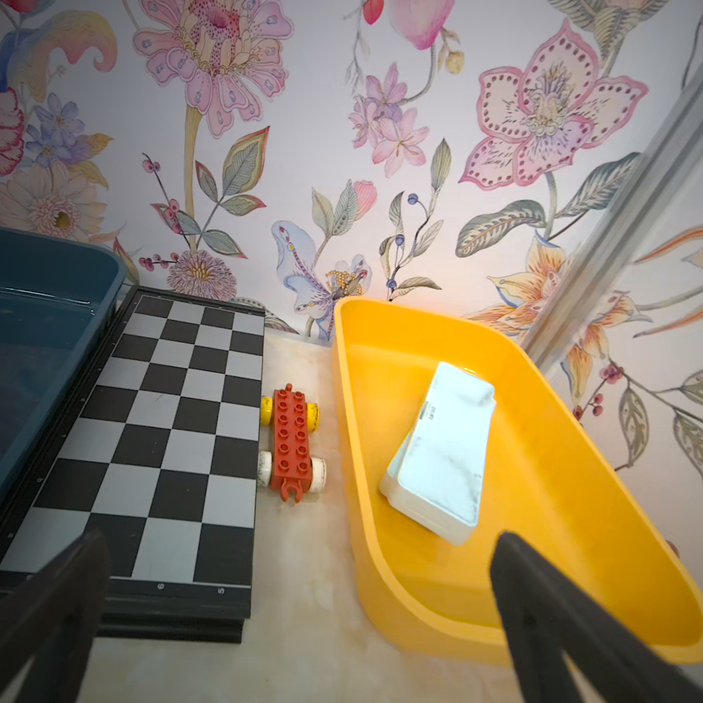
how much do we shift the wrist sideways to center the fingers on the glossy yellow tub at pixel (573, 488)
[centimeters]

About 26.0cm right, I think.

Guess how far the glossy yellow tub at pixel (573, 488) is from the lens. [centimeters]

Close to 37.8cm.

